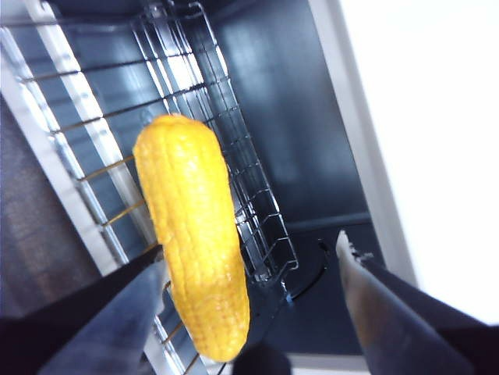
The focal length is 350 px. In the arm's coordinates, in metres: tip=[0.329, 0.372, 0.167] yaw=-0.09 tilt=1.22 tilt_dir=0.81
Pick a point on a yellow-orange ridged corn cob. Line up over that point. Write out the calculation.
Yellow-orange ridged corn cob: at (196, 235)
Where the gripper would land: (25, 285)
Gap right in the image ≈ 0.012 m
Gap up in the image ≈ 0.016 m
Image right, in the arm's axes = (cos(yaw), sin(yaw)) = (cos(-0.09), sin(-0.09)) = (0.996, -0.090)
Image up, in the arm's axes = (-sin(yaw), cos(yaw)) = (0.090, 0.996)
Move = gap right × image right + gap up × image up = 0.012 × (0.996, -0.090) + 0.016 × (0.090, 0.996) = (0.013, 0.015) m
Goal = tip + move = (0.329, 0.372) + (0.013, 0.015) = (0.342, 0.387) m
Length of the move = √(0.013² + 0.015²) = 0.01985 m
Lined up before moving (within 0.02 m)? 0.01985 < 0.02, so yes
